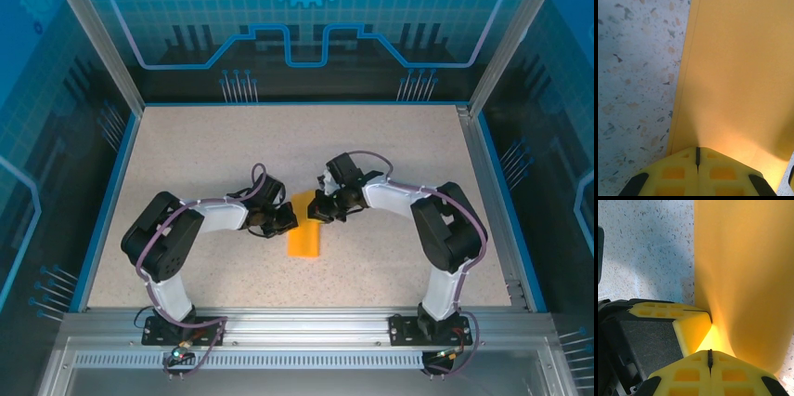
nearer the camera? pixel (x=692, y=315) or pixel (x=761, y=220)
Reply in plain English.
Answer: Checking pixel (x=692, y=315) against pixel (x=761, y=220), the one with less depth is pixel (x=761, y=220).
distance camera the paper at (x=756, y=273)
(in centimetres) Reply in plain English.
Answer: The paper at (x=756, y=273) appears at a camera distance of 9.6 cm.
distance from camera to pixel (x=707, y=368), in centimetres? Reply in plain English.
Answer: The camera sees pixel (x=707, y=368) at a depth of 6.8 cm.
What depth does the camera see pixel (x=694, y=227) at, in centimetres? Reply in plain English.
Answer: The depth of pixel (x=694, y=227) is 12.3 cm.
